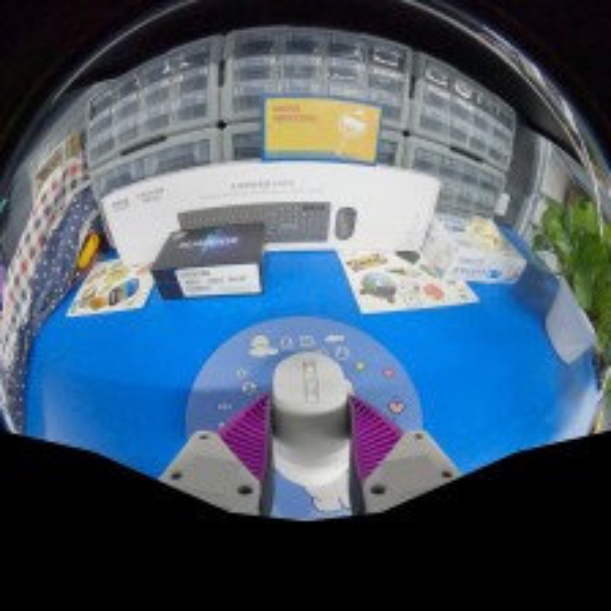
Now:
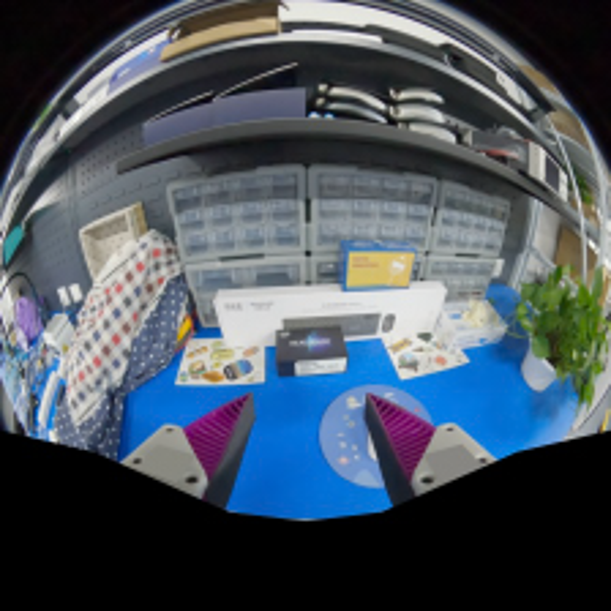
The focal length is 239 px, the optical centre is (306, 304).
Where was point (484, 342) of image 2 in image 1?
[496, 278]
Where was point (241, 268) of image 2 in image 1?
[141, 158]
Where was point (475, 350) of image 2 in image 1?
[485, 287]
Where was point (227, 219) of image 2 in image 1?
[132, 106]
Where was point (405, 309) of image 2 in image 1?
[372, 203]
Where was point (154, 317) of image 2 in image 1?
[56, 237]
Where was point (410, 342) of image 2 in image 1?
[384, 259]
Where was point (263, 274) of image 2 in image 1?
[165, 160]
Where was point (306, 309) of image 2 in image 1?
[208, 194]
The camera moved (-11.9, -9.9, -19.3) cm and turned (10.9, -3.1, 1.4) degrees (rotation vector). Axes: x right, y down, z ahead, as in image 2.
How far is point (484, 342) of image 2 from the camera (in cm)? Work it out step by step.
Same point in image 1: (496, 278)
Lens distortion: too large to triangulate
Depth by eye ≈ 51.2 cm
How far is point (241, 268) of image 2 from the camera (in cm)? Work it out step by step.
Same point in image 1: (141, 158)
Lens distortion: too large to triangulate
Depth by eye ≈ 50.8 cm
